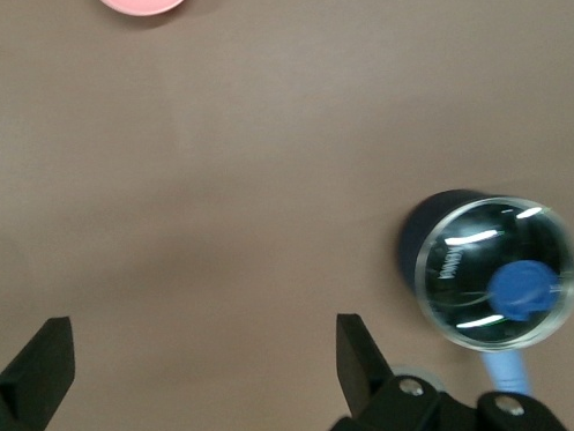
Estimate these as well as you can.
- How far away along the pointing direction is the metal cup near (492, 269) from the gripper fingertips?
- 30.2 cm
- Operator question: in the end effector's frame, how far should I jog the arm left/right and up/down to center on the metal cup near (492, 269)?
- Right by 29.1 cm, then down by 9.3 cm
